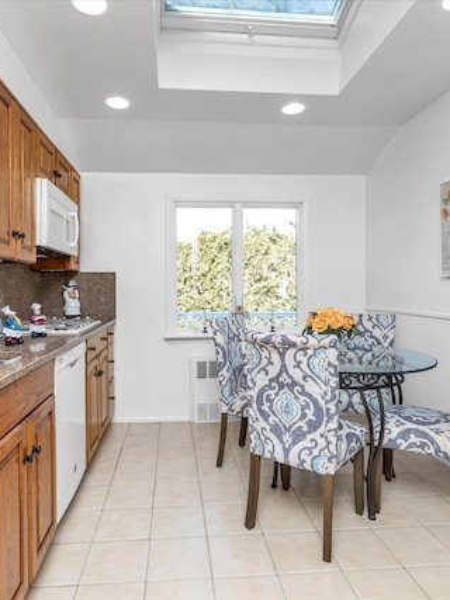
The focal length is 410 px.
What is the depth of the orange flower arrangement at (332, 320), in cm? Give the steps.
Opposite edges: (306, 319), (356, 324)
True span ≈ 26.5 cm
Apparent span = √((356 - 306)² + (324 - 319)²) = 50 px
Depth = focal length × true span / apparent span = 410 × 26.5 / 50 = 217.3 cm
